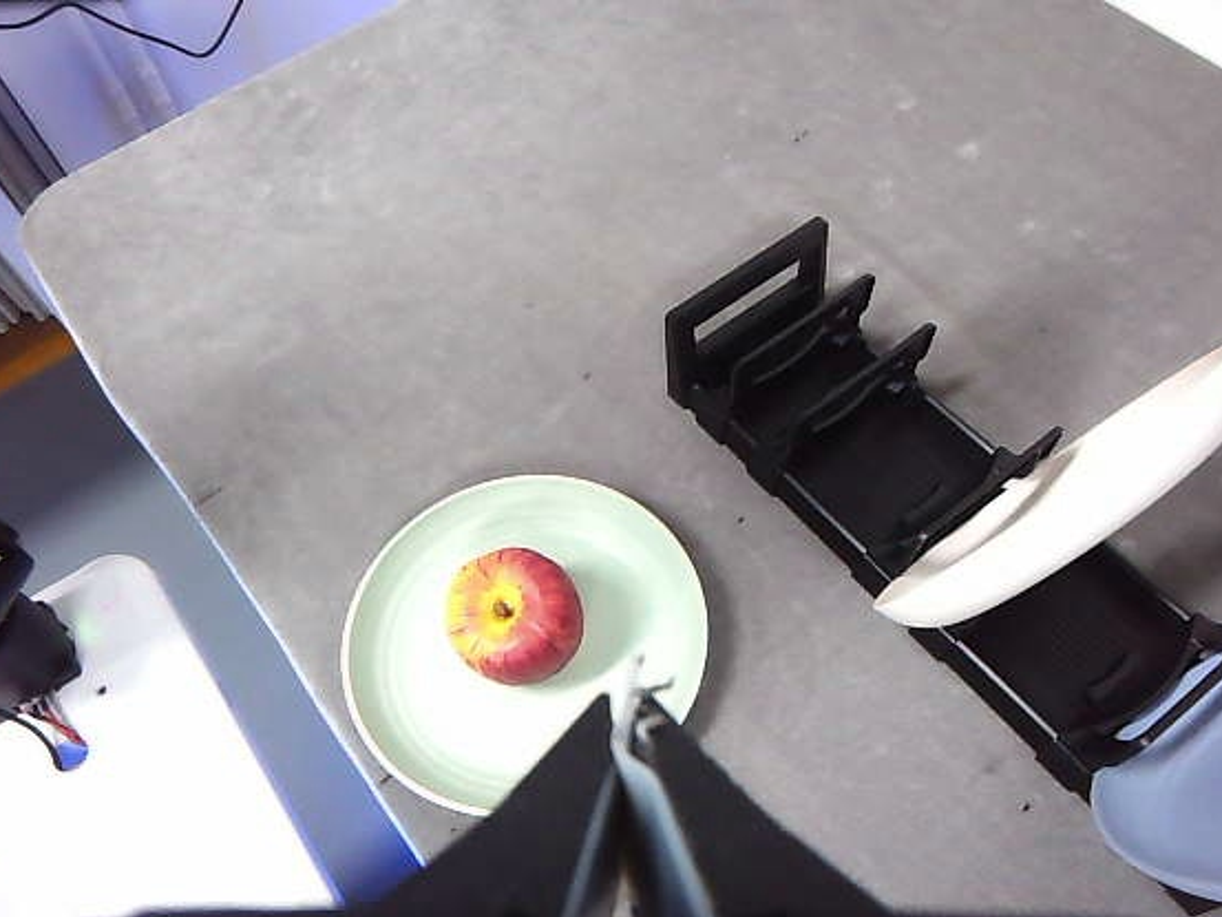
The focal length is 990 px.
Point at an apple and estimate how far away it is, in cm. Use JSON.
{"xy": [513, 606], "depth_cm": 50.5}
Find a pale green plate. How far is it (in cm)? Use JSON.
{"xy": [460, 734], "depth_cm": 53.5}
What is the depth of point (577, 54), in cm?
79.5
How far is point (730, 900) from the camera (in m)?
0.080
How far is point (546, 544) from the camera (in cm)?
58.8
